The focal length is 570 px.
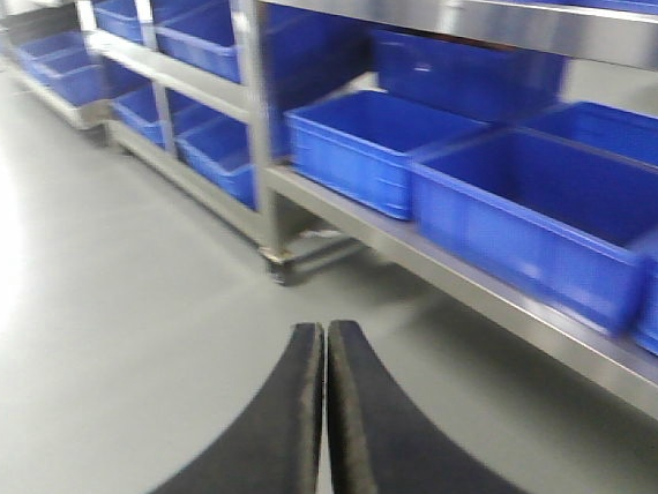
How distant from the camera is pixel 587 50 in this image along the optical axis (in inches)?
28.55

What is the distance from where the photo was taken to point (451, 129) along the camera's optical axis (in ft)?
4.784

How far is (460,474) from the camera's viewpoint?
6.8 cm

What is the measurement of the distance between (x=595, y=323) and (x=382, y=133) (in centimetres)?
90.2

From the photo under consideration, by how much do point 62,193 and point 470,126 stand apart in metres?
1.769

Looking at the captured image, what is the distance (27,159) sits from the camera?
106.97 inches

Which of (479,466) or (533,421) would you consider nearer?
(479,466)

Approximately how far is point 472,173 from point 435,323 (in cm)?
48.4

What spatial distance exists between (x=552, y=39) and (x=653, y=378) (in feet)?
1.669

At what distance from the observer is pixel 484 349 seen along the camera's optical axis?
4.929 feet

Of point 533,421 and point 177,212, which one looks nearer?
point 533,421

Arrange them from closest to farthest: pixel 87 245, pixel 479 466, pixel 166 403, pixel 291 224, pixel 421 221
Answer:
pixel 479 466 → pixel 421 221 → pixel 166 403 → pixel 291 224 → pixel 87 245

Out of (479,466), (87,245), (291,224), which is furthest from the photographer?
(87,245)

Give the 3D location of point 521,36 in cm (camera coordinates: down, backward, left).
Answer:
(-29.4, -79.0, -26.7)

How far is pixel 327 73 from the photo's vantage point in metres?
1.648

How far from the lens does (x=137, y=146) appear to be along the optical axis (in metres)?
2.481

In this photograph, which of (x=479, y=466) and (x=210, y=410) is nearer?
(x=479, y=466)

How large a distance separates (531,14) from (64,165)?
2.412 metres

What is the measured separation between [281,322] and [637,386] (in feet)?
3.136

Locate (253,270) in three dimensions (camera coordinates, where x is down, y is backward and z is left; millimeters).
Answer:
(77, -1851, 245)

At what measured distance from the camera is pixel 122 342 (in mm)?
1561

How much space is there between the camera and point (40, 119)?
3235 millimetres

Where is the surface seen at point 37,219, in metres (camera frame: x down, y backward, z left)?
(-0.105, -2.197, 1.121)
